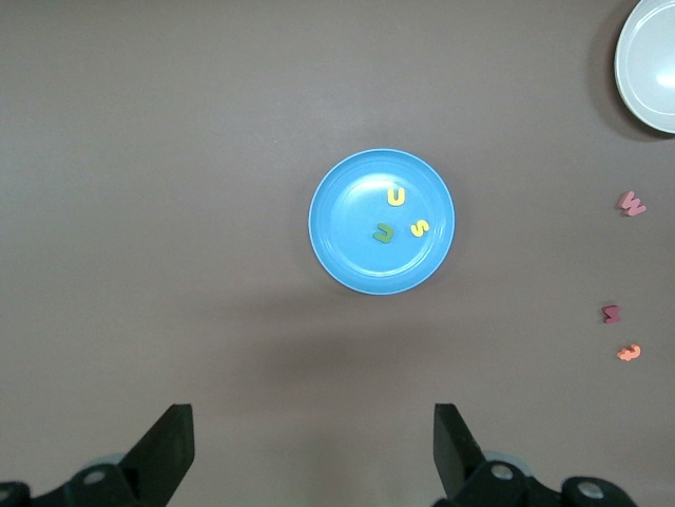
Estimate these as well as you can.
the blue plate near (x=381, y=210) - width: 20 centimeters
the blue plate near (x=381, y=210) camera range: 57 centimeters
